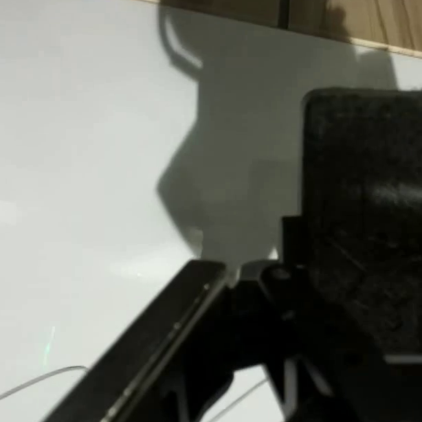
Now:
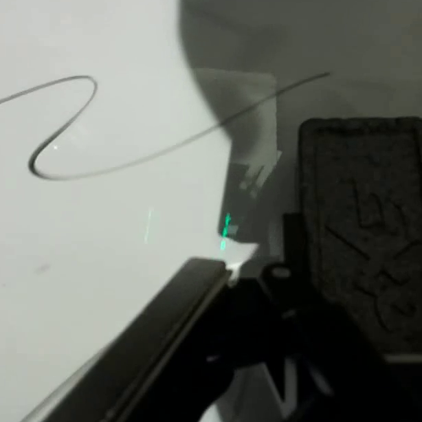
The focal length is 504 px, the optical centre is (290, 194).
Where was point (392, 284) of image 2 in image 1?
moved
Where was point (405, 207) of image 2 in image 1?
moved
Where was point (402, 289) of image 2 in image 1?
moved
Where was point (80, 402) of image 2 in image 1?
on the gripper
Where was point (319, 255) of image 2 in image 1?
moved
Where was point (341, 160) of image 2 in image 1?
moved
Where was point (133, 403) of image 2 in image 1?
on the gripper
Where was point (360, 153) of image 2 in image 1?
moved
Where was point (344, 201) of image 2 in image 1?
moved
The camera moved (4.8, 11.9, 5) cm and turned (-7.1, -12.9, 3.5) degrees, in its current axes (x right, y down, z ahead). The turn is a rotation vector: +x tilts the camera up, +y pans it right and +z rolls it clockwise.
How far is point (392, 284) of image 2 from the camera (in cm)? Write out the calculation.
In image 1: it moved, so can't triangulate
Estimated depth ≈ 15.2 cm
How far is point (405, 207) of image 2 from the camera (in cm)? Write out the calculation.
In image 1: it moved, so can't triangulate
Estimated depth ≈ 16.6 cm
